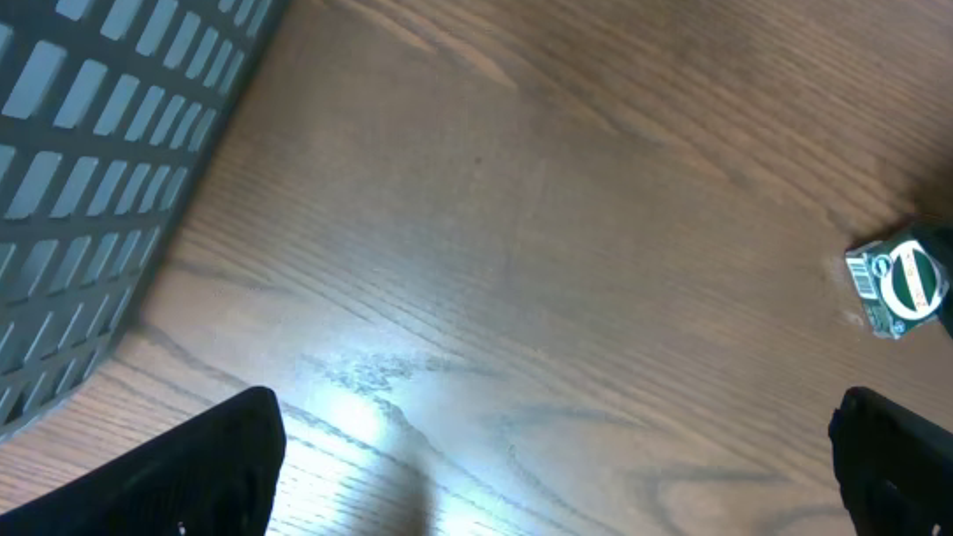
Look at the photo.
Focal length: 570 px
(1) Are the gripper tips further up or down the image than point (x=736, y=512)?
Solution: Up.
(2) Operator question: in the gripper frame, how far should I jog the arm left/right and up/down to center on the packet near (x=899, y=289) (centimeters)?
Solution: Right by 24.1 cm, then down by 14.3 cm.
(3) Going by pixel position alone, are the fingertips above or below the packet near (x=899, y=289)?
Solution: Below.
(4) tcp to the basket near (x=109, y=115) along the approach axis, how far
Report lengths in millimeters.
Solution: 154 mm.
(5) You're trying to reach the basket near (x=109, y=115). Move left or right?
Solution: Left.
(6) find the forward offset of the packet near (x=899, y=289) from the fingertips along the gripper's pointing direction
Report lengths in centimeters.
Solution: 26.2 cm.
